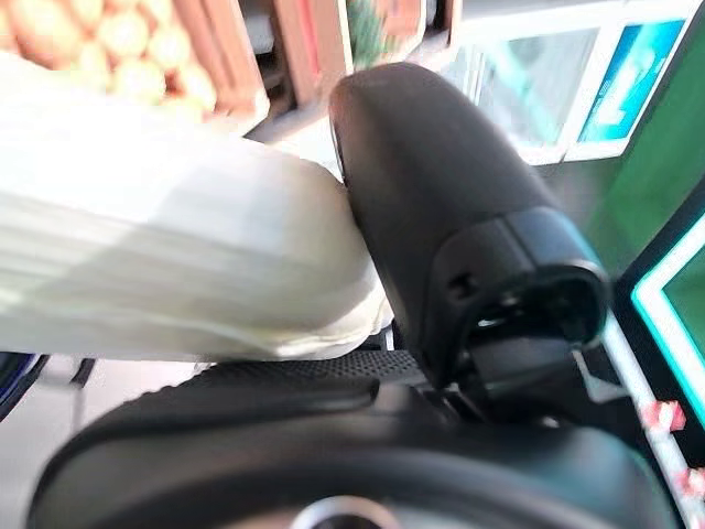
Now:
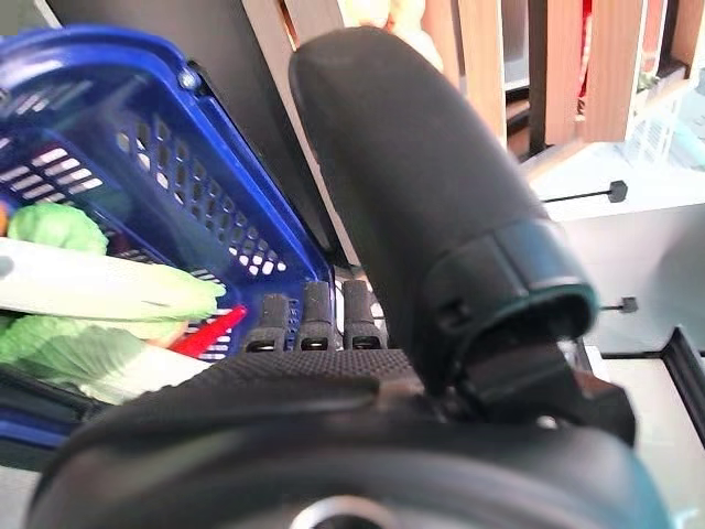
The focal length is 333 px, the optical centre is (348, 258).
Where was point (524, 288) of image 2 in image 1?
on the gripper
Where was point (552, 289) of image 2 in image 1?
on the gripper
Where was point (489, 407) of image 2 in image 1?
on the gripper
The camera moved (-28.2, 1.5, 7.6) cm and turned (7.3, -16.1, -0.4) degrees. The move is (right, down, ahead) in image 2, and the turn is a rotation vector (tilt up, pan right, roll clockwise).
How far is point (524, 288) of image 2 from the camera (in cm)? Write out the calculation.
Same point in image 1: it moves with the camera, so can't triangulate
Estimated depth ≈ 5.0 cm
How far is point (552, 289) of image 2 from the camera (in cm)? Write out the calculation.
Same point in image 1: it moves with the camera, so can't triangulate
Estimated depth ≈ 5.0 cm
